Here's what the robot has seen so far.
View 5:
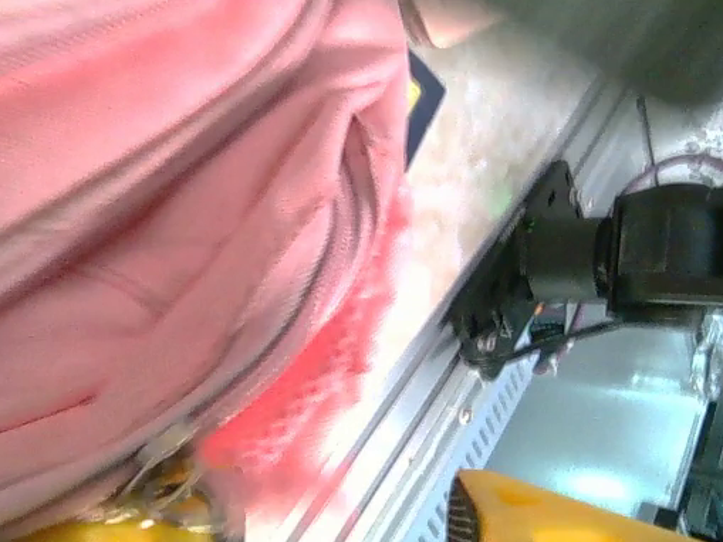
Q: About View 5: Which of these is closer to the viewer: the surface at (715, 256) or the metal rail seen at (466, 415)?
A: surface at (715, 256)
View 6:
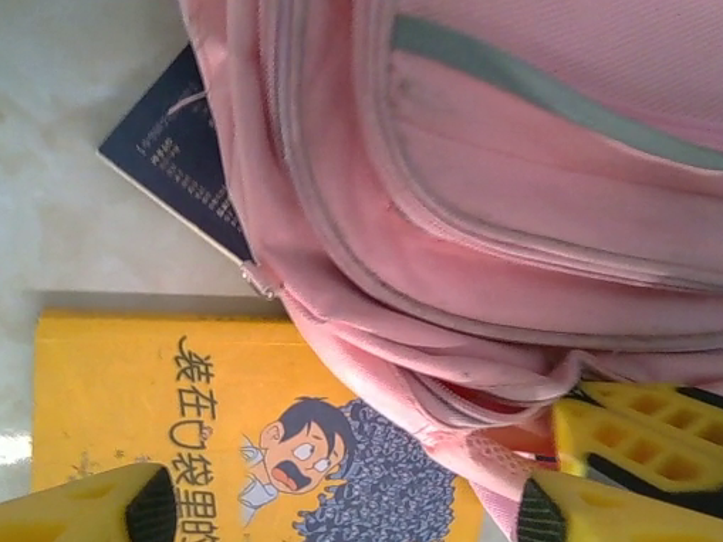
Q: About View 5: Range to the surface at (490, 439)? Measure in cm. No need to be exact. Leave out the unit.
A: 41
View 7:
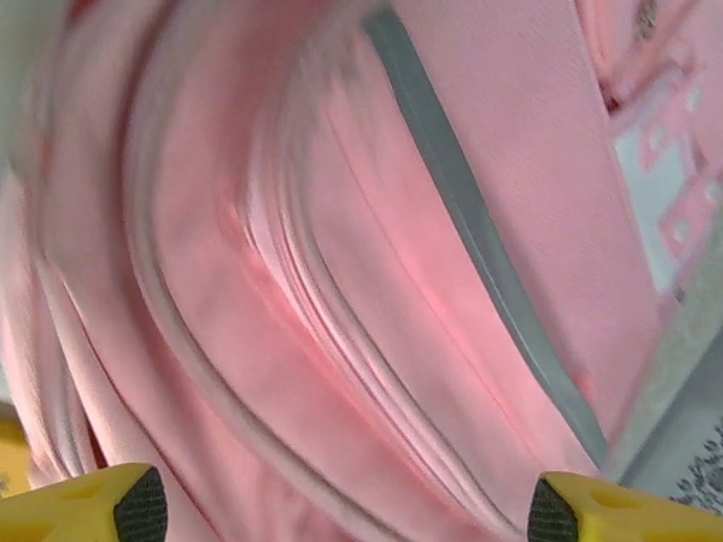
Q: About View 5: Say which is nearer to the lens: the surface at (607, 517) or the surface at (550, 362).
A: surface at (607, 517)
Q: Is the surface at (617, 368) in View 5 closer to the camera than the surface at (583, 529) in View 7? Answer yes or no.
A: no
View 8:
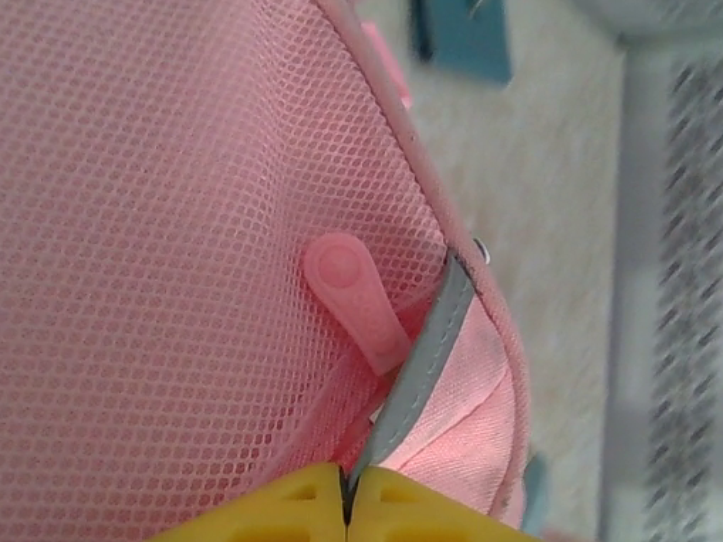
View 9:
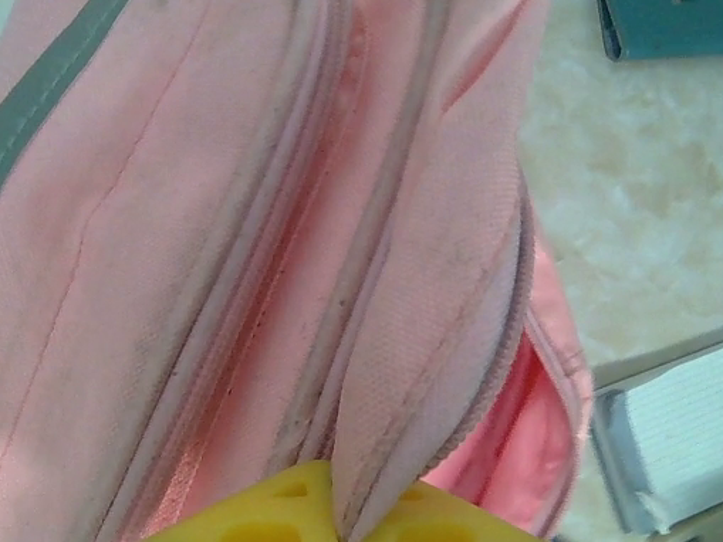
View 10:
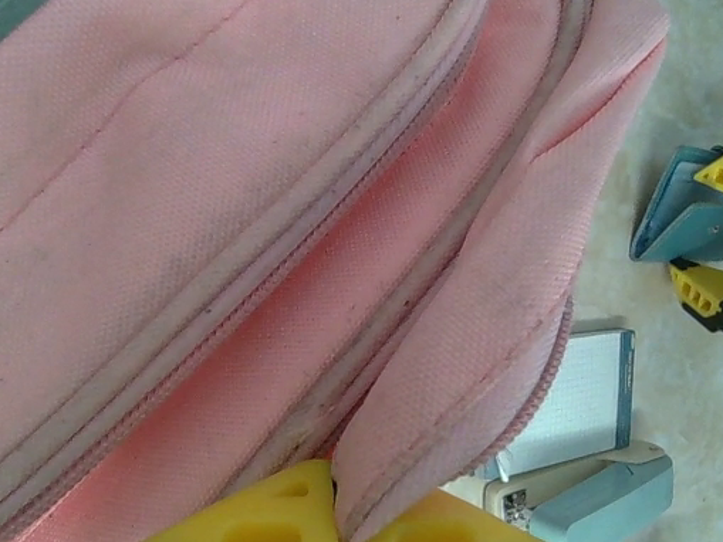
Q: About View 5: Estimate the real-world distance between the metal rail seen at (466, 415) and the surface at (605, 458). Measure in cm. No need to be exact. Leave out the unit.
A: 28
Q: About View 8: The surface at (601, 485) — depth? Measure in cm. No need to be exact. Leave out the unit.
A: 71
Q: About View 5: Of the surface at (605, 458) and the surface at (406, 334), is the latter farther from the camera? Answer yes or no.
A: no
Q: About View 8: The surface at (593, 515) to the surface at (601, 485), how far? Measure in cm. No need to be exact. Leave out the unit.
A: 4
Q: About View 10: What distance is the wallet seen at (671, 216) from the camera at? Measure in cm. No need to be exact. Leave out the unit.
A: 44
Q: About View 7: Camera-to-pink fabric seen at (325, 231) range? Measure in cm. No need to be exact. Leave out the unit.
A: 16
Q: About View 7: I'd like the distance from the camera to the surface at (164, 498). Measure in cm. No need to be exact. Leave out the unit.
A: 9
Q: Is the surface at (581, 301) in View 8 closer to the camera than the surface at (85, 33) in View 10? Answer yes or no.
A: no
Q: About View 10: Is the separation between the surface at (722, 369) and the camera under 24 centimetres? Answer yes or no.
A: no
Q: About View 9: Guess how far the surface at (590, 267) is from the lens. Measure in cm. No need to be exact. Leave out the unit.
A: 37
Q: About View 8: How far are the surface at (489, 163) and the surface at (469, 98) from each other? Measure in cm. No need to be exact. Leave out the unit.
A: 5
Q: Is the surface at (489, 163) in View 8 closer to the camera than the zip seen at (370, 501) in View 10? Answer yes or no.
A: no
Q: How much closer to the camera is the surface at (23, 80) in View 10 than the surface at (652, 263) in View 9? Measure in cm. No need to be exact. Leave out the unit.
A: 28
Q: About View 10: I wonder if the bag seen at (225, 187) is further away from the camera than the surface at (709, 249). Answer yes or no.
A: no
